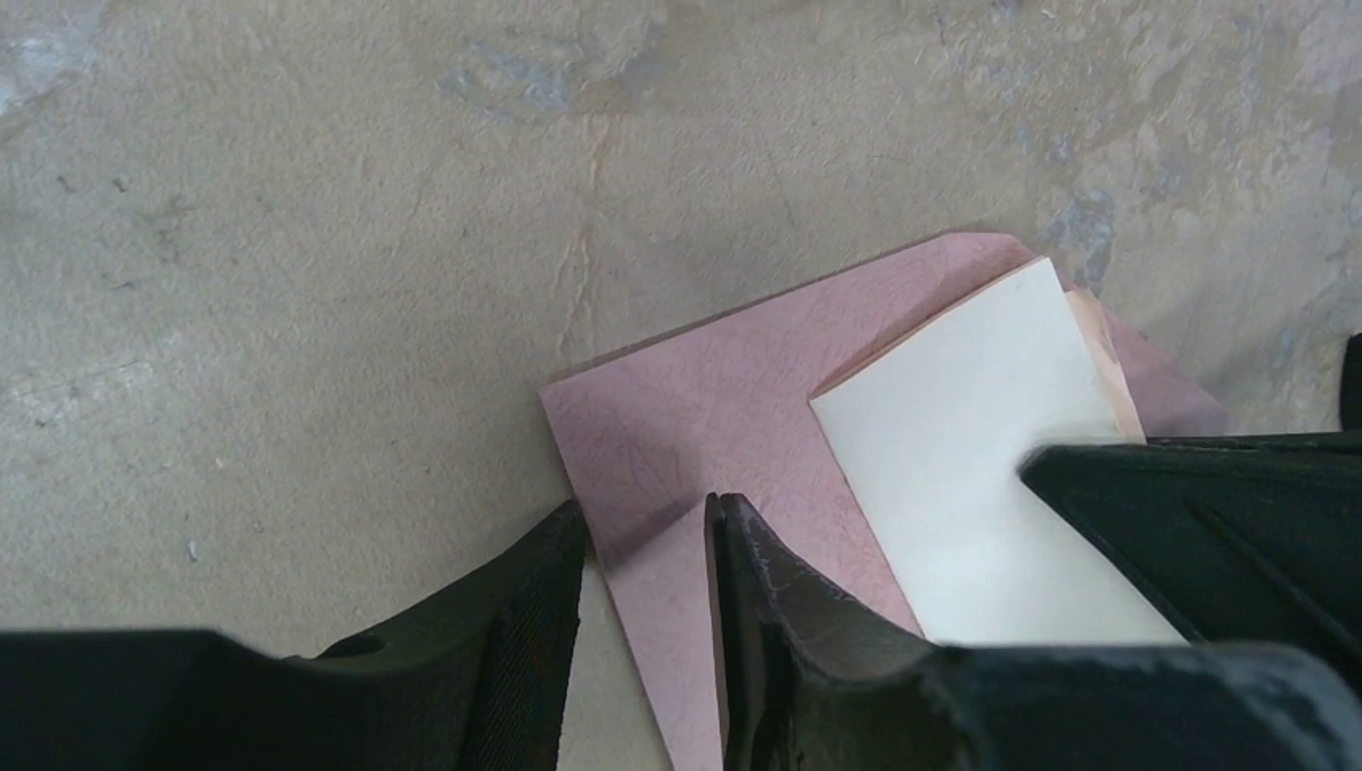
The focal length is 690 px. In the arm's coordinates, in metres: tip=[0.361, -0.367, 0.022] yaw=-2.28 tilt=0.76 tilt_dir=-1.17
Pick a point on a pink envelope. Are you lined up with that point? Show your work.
Pink envelope: at (683, 421)
Going straight down, the gripper lands at: (641, 492)
Offset right in the picture ≈ 0.010 m
Offset up in the picture ≈ 0.016 m
Picture right, in the arm's axes = (cos(yaw), sin(yaw)) = (cos(-2.28), sin(-2.28)) = (-0.651, -0.759)
Picture up, in the arm's axes = (-sin(yaw), cos(yaw)) = (0.759, -0.651)
Move = offset right · picture right + offset up · picture up = 0.010 · (-0.651, -0.759) + 0.016 · (0.759, -0.651) = (0.006, -0.018) m
Target = tip + move = (0.361, -0.367) + (0.006, -0.018) = (0.367, -0.385) m
Distance to move = √(0.006² + (-0.018)²) = 0.019 m
Lined up (within 0.02 m)? 0.019 < 0.02, so yes
